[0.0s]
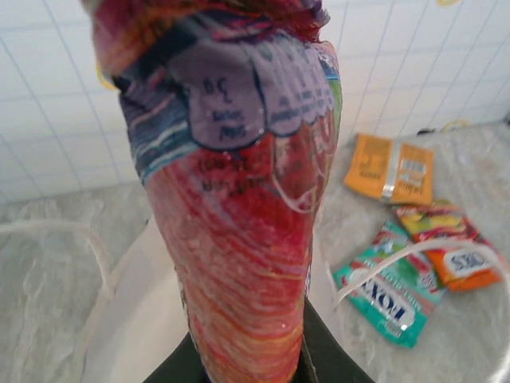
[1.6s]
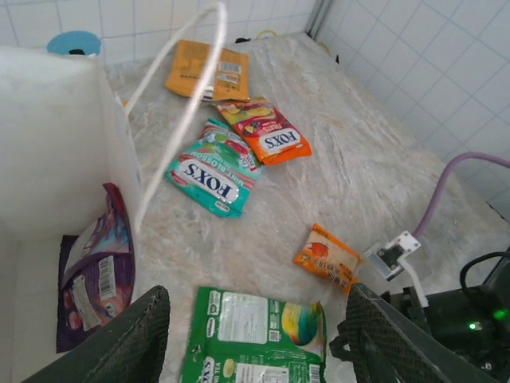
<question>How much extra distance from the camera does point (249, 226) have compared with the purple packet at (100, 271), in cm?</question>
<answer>~20.0 cm</answer>
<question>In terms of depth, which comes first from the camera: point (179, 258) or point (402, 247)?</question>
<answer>point (402, 247)</answer>
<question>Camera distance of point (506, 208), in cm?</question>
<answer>~69.8 cm</answer>
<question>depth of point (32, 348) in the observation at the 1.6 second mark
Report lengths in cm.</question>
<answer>~32.8 cm</answer>
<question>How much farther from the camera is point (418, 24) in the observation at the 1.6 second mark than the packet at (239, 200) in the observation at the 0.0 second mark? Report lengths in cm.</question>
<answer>64.7 cm</answer>
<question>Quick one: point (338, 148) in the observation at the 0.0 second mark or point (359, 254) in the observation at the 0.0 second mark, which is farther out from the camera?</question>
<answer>point (338, 148) in the observation at the 0.0 second mark</answer>
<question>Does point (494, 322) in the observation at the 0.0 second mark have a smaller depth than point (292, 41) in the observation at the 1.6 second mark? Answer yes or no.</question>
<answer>yes</answer>
